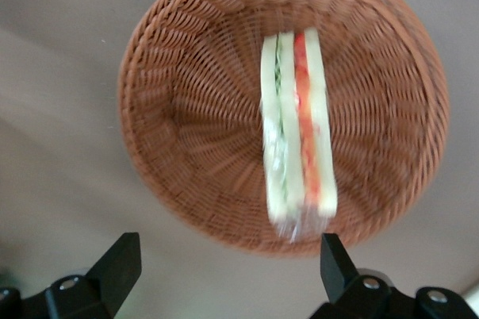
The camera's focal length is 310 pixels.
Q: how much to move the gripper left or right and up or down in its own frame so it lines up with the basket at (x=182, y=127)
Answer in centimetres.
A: It's 6.6 centimetres to the left and 3.6 centimetres up.
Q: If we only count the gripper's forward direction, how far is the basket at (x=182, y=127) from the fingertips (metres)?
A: Looks like 0.180 metres.
